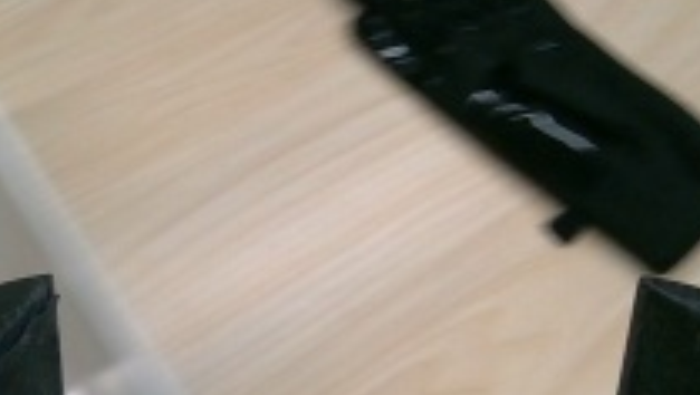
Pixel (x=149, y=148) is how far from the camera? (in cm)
31.7 cm
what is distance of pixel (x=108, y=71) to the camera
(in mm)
335 mm
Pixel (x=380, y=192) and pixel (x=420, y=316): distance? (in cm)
6.1 cm
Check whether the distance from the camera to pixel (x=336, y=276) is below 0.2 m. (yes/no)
no
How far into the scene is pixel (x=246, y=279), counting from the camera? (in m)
0.294 m
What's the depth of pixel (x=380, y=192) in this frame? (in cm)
33.0 cm
